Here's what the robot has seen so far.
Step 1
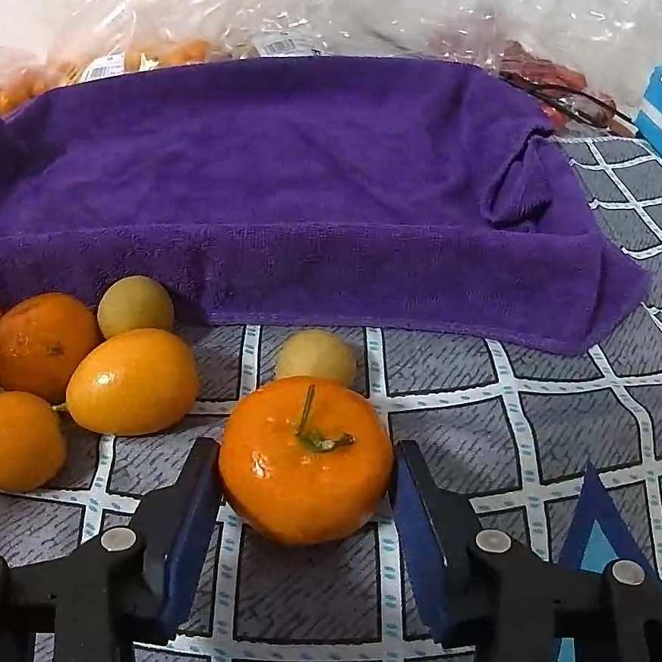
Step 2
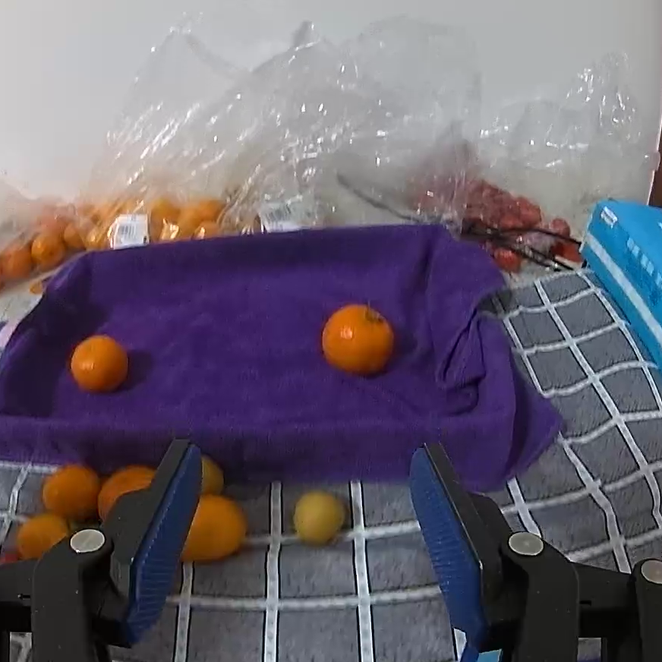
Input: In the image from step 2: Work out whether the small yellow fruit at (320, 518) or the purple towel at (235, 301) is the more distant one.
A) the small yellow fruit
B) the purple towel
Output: B) the purple towel
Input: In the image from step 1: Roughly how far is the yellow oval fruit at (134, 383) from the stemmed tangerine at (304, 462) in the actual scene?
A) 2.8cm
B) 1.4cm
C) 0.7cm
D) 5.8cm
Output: D) 5.8cm
